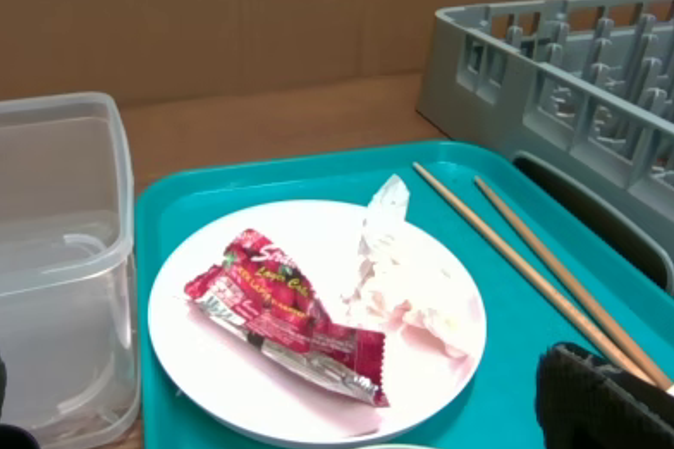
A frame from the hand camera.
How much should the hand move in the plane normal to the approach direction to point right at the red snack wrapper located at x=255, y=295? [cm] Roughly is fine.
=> The alignment correction needed for the red snack wrapper located at x=255, y=295 in the gripper's own frame is 1 cm left and 14 cm down.
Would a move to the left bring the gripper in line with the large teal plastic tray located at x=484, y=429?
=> no
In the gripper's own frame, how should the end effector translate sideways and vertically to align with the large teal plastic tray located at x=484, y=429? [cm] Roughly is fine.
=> It's 10 cm right and 16 cm down in the gripper's frame.
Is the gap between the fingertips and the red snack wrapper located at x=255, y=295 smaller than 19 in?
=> yes
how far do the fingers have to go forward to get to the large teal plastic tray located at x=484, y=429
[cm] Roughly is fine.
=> 11 cm more.
